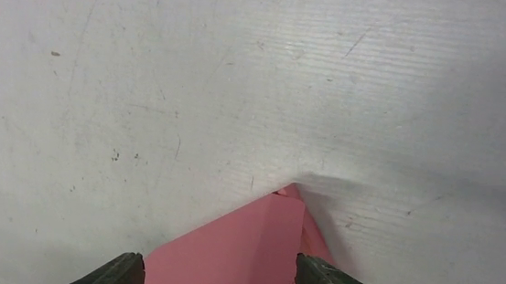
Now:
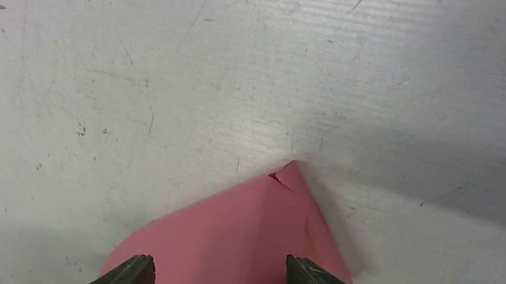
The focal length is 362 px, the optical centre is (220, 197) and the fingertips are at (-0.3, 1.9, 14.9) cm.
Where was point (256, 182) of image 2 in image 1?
[267, 197]
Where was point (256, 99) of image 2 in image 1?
[268, 127]
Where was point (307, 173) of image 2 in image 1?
[311, 188]
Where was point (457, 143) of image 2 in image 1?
[434, 160]
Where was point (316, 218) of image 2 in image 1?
[313, 231]
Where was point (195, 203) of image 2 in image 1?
[213, 218]
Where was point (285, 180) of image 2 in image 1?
[292, 195]
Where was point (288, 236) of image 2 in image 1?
[291, 240]
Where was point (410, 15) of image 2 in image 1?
[390, 59]
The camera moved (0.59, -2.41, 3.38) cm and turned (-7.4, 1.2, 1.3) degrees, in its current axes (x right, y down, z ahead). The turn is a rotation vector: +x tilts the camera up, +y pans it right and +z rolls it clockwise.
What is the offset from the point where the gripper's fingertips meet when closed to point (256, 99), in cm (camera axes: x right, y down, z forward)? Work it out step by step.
Same point in image 1: (268, 127)
Lens distortion: small
With the camera's turn undone = (268, 127) rotated by (7.4, -1.2, -1.3) degrees = (260, 76)
Parallax in y = 76 − 99 = -23 px
Pixels from centre = 76 − 197 = -121 px
Depth = (focal length × move down − pixels from centre × move ahead) ÷ parallax = (362 × (-2.41) − (-121) × 3.38) ÷ (-23) = (-872.42 − (-408.98)) ÷ (-23) = -463.44 ÷ (-23) = 20.1 cm
Right of the camera = (x − centre x) × depth ÷ focal length = (256 − 220) × 20.1 ÷ 362 = 2.0 cm
Down from the camera = (y − centre y) × depth ÷ focal length = (99 − 197) × 20.1 ÷ 362 = -5.4 cm
From the fingertips = (right, down, depth) − fingertips = (2.0, -5.4, 20.1) − (-0.3, 1.9, 14.9) = (2.3, -7.3, 5.2) cm
Is that point where the fingertips would close? no
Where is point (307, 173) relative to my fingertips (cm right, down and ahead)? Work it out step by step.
Same point in image 1: (311, 188)
Lens distortion: small
With the camera's turn undone = (311, 188) rotated by (7.4, -1.2, -1.3) degrees = (303, 139)
Parallax in y = 139 − 173 = -34 px
Pixels from centre = 139 − 197 = -58 px
Depth = (focal length × move down − pixels from centre × move ahead) ÷ parallax = (362 × (-2.41) − (-58) × 3.38) ÷ (-34) = (-872.42 − (-196.04)) ÷ (-34) = -676.38 ÷ (-34) = 19.9 cm
Right of the camera = (x − centre x) × depth ÷ focal length = (307 − 220) × 19.9 ÷ 362 = 4.8 cm
Down from the camera = (y − centre y) × depth ÷ focal length = (173 − 197) × 19.9 ÷ 362 = -1.3 cm
From the fingertips = (right, down, depth) − fingertips = (4.8, -1.3, 19.9) − (-0.3, 1.9, 14.9) = (5.1, -3.2, 5.0) cm
Is that point where the fingertips would close? no
